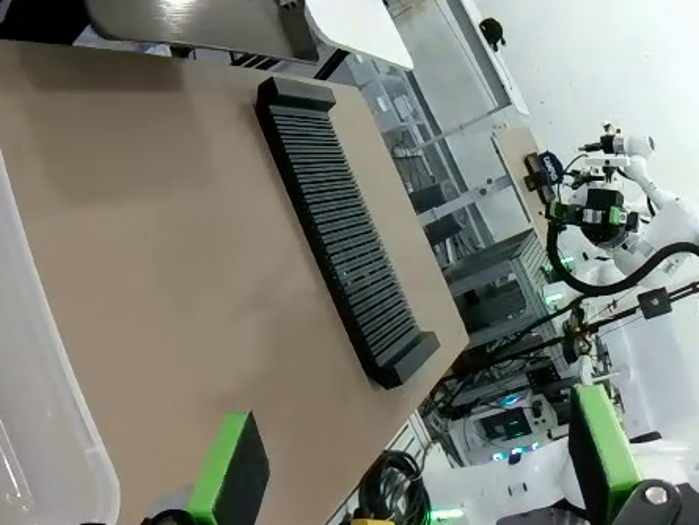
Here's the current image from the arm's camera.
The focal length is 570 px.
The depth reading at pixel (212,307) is 0.60 m.
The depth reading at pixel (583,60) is 3.84 m.
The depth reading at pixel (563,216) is 0.88 m.
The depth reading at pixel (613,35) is 3.69 m.
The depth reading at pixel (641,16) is 3.56 m.
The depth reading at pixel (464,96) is 4.11 m.
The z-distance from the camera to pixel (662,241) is 0.89 m.
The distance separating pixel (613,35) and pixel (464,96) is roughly 1.25 m.
